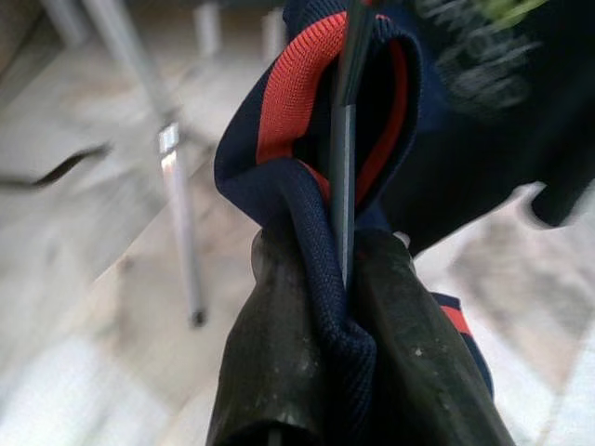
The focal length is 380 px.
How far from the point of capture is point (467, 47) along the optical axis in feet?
1.263

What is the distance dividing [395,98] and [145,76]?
463mm

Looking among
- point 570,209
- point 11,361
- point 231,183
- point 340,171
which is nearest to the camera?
point 340,171

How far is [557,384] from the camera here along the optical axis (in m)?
0.759

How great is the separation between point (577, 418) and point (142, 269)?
0.922m

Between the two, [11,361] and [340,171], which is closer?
[340,171]

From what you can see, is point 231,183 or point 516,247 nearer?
point 231,183

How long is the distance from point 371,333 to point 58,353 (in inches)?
32.39

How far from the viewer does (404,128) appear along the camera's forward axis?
0.284 feet

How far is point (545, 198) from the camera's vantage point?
1.389 feet

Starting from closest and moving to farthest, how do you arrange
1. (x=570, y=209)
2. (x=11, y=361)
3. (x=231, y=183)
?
(x=231, y=183) → (x=570, y=209) → (x=11, y=361)

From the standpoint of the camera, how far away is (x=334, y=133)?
80 millimetres

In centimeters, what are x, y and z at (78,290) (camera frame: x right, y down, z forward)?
(-45.4, 14.0, 75.9)

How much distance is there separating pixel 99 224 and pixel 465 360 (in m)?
0.901

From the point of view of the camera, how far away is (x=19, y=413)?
0.642m

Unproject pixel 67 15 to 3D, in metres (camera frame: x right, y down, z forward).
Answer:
(-0.633, -0.560, 1.009)

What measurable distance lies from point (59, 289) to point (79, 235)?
0.120m

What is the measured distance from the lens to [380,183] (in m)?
0.095

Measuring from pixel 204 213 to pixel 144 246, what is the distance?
149 millimetres

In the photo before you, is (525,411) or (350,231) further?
(525,411)

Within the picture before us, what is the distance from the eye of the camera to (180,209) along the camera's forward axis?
2.067 ft

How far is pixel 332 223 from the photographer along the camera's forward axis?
2.93 inches

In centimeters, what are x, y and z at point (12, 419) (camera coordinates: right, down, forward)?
(-49.1, 33.7, 63.7)
